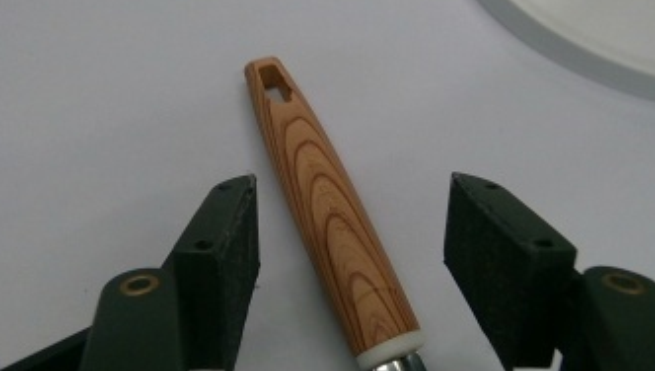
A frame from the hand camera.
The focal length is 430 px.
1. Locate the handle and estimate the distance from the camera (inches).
<326, 204>, 5.1 in
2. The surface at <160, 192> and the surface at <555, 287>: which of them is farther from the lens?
the surface at <160, 192>
